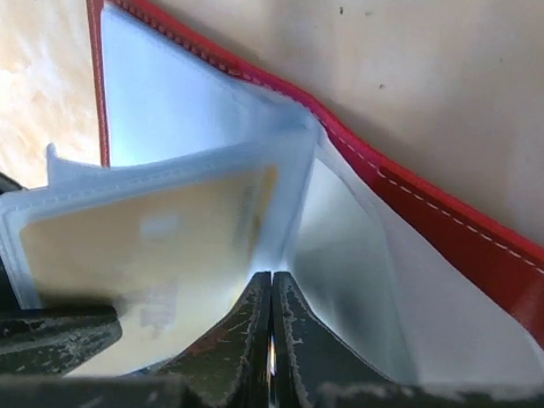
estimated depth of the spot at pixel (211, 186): 12 centimeters
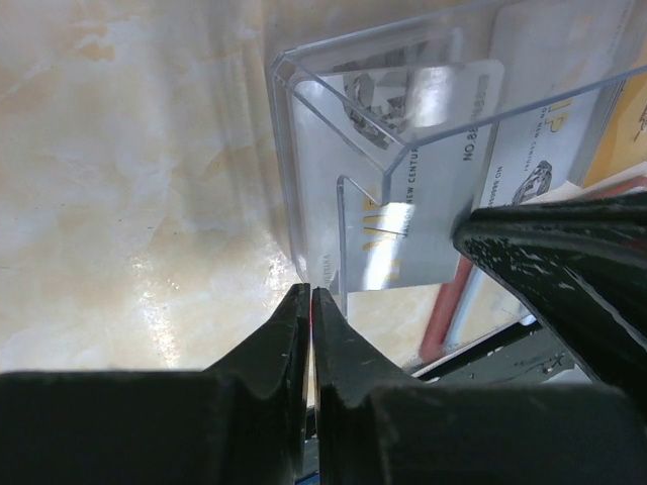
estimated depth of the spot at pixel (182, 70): 11 centimeters
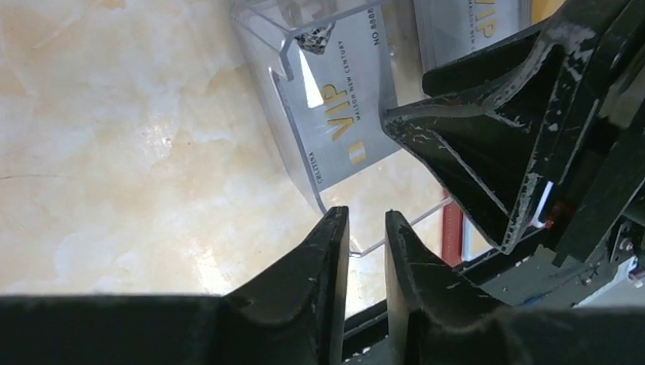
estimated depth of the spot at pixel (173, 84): 18 centimeters
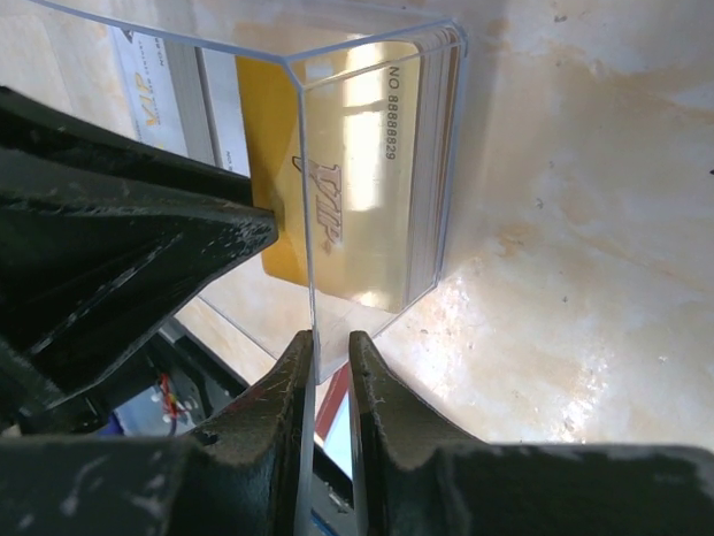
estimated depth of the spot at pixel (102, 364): 14 centimeters
